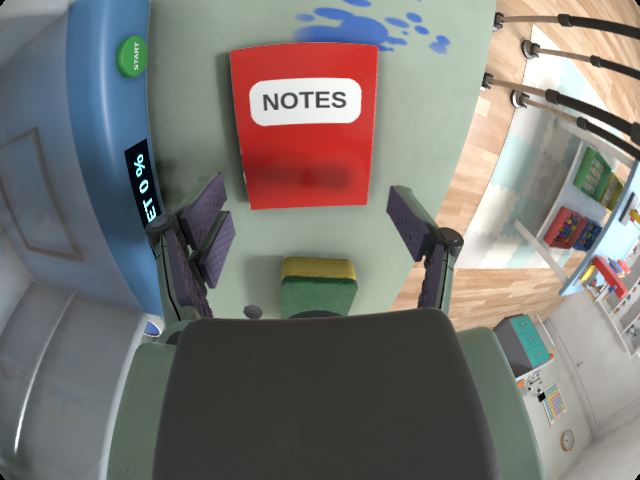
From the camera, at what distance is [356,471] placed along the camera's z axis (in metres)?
0.01

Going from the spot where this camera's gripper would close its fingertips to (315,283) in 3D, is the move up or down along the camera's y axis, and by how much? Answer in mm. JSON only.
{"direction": "down", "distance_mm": 52}

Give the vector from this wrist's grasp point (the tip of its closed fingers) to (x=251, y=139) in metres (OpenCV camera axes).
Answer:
(-0.036, -0.044, 0.003)

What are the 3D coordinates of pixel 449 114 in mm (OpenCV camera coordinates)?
(93, -90, 137)

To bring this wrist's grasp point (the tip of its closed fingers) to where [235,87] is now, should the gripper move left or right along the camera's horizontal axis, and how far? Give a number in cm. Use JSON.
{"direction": "left", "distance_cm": 4.3}

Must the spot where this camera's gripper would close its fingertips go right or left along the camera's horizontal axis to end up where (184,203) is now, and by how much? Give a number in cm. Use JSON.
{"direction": "left", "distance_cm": 5.4}

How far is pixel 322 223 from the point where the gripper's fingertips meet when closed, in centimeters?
6.1

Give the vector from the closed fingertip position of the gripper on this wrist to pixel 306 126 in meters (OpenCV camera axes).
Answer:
(-0.002, -0.050, 0.000)

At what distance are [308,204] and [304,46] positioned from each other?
0.10 m

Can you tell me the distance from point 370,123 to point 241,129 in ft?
0.26

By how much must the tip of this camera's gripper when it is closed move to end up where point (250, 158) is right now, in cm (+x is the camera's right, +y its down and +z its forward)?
(-3.8, -3.4, 1.0)

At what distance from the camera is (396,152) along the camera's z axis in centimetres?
15.7

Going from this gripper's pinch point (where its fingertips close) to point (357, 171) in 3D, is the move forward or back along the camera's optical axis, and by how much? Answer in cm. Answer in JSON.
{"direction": "forward", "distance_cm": 2.1}

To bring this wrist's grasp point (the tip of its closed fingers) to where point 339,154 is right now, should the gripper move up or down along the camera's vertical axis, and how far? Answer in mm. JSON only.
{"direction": "up", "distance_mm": 37}

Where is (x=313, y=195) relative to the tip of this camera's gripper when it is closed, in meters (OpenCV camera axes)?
(0.002, -0.013, 0.030)

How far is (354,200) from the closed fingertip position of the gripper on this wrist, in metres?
0.05

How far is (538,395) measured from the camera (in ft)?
4.40

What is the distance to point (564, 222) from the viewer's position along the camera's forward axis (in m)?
0.89

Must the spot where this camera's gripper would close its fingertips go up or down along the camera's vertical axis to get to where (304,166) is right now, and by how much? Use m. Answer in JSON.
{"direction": "up", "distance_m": 0.030}

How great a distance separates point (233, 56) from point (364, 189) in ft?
0.40
